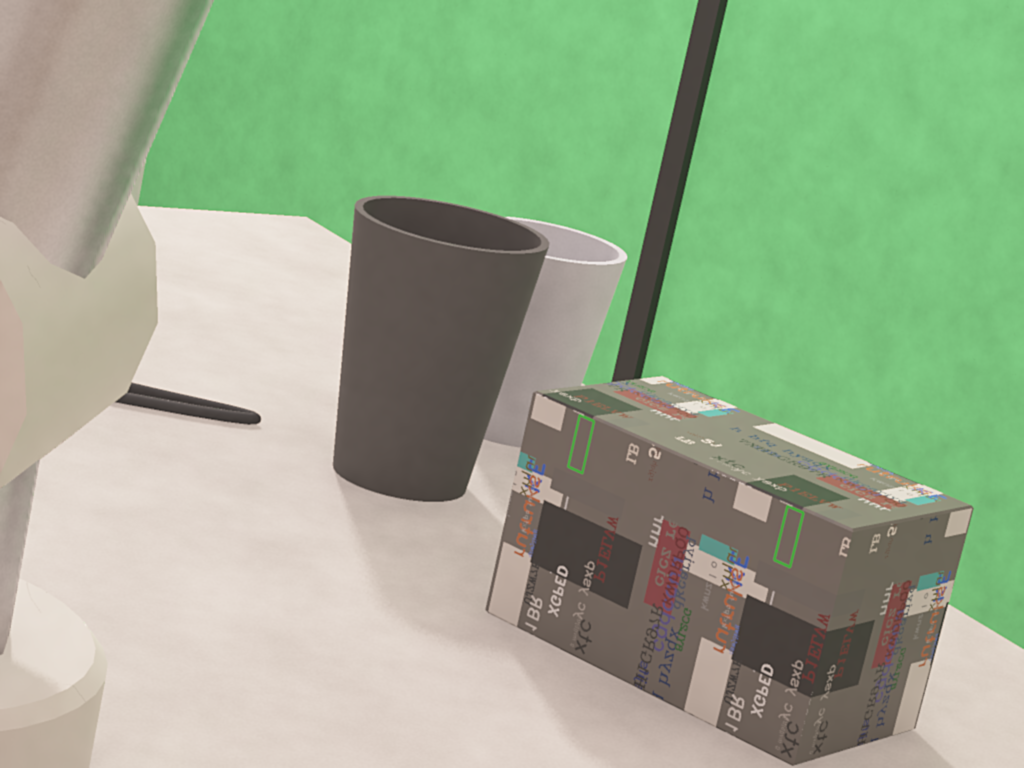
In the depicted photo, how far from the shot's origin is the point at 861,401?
3817mm

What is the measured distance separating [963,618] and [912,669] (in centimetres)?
14.7

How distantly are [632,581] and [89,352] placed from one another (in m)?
0.259

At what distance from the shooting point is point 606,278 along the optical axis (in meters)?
1.158

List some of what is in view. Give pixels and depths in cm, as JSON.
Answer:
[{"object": "box", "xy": [727, 564], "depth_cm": 91.1}]

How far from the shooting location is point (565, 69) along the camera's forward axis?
410.3cm

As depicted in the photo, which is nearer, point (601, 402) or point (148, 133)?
point (148, 133)

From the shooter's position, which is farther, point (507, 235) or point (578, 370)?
point (578, 370)

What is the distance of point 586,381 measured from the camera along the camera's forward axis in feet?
13.506

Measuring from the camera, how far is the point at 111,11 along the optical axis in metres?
0.689

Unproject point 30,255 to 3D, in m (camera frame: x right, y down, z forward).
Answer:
(-0.117, -0.031, 0.705)

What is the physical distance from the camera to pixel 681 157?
3967 millimetres

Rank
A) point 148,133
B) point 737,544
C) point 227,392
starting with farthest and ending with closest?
point 227,392, point 737,544, point 148,133

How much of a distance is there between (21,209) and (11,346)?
0.122 feet

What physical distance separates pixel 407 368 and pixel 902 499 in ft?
0.708

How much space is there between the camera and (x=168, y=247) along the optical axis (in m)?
1.372

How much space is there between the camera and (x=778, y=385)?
153.62 inches

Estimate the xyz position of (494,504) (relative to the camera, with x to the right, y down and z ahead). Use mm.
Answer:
(-7, 46, 1094)
